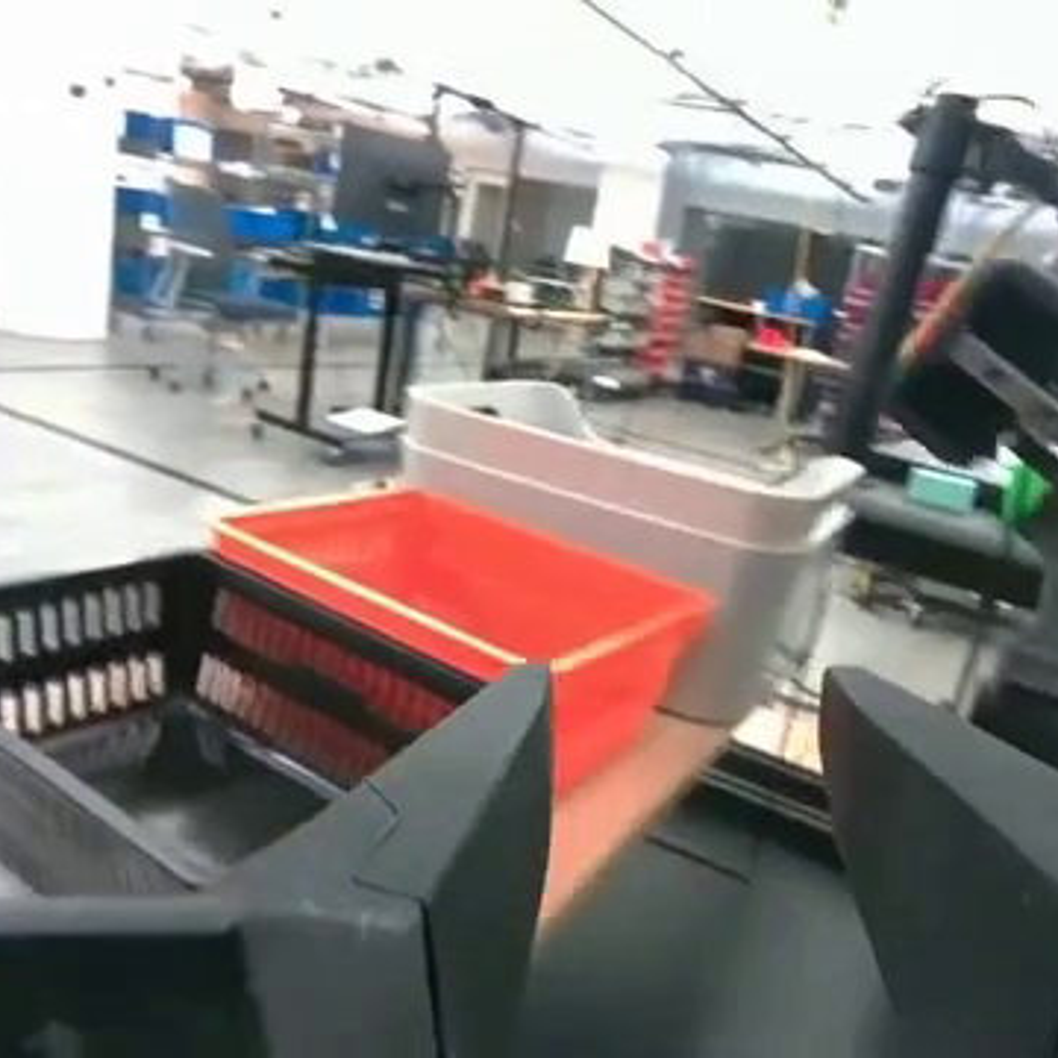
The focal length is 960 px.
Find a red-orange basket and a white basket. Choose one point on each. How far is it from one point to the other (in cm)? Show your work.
Red-orange basket: pixel (468, 586), depth ≈ 41.3 cm
White basket: pixel (533, 442), depth ≈ 39.4 cm
Offset in the image plane ≈ 6.7 cm
Depth offset = 41.3 - 39.4 = 1.9 cm
Straight-line distance = sqrt(offset in the image plane^2 + depth offset^2) = sqrt(6.7^2 + 1.9^2) = 7.0 cm
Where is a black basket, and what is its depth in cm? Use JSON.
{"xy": [142, 706], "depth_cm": 32.1}
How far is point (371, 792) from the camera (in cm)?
7.3
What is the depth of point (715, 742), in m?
0.391
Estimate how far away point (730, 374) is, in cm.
491.2
